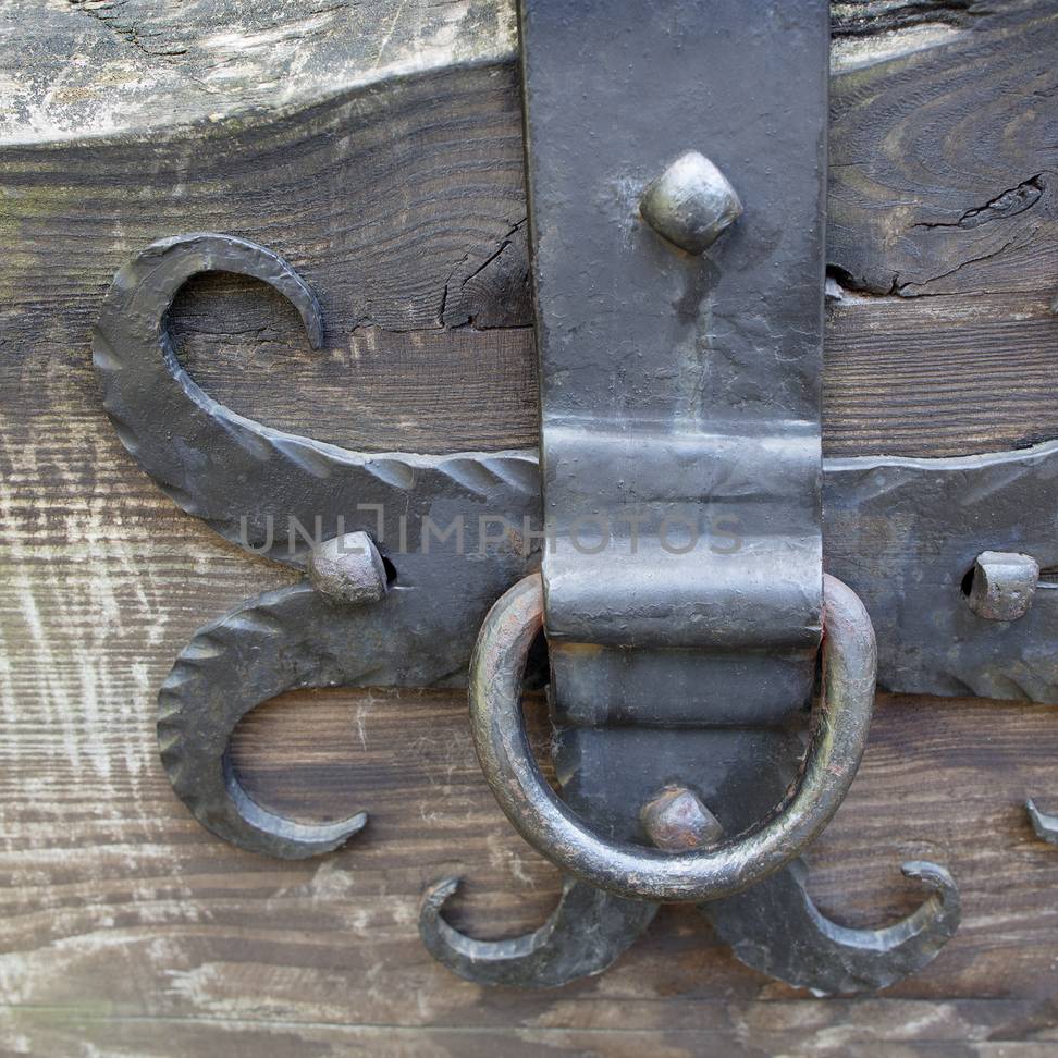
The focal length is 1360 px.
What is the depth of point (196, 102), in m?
0.309
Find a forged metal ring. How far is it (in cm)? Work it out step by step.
Pixel: (651, 862)
Opposite edges: (480, 758), (860, 761)
Span in pixels = √((860 − 480)² + (761 − 758)²) = 380 px
Real span ≈ 8.1 cm
Depth = focal length × real span ÷ span in pixels = 1360 × 8.1 ÷ 380 = 29.0 cm
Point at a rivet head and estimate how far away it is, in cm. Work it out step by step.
Pixel: (691, 203)
Opposite edges: (640, 217), (733, 192)
Span in pixels = √((733 − 640)² + (217 − 192)²) = 96 px
Real span ≈ 2.0 cm
Depth = focal length × real span ÷ span in pixels = 1360 × 2.0 ÷ 96 = 28.3 cm
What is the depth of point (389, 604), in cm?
32.6
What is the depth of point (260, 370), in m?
0.324
